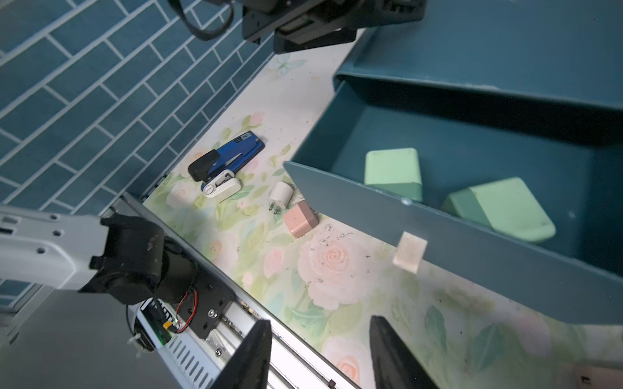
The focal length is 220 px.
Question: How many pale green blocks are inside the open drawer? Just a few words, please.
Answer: Two green blocks

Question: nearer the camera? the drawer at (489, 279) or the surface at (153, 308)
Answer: drawer at (489, 279)

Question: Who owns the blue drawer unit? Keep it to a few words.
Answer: Can't tell from the photo

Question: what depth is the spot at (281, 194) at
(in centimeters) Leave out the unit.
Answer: 37.6

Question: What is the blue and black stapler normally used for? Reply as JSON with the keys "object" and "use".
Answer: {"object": "stapler", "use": "fastening sheets of paper together with staples"}

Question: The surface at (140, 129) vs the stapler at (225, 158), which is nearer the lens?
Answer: stapler at (225, 158)

